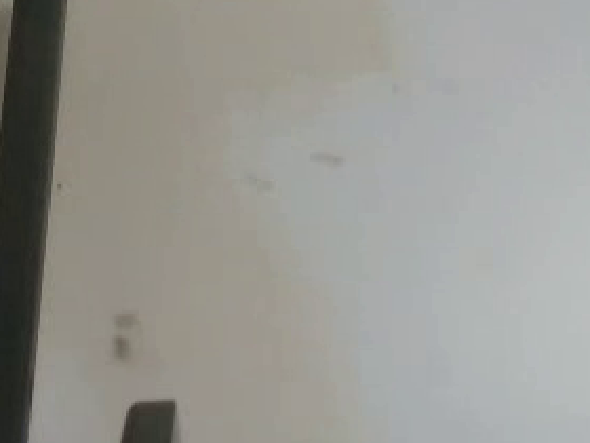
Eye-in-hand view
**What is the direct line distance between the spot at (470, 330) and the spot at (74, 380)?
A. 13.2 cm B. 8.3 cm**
A

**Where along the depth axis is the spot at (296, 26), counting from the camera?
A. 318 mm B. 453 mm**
B

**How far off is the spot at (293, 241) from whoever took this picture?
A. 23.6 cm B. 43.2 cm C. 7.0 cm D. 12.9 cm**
B

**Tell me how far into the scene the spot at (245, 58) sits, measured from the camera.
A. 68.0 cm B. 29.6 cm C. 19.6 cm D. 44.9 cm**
D

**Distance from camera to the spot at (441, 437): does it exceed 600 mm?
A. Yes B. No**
B

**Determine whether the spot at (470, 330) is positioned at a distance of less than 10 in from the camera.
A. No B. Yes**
A

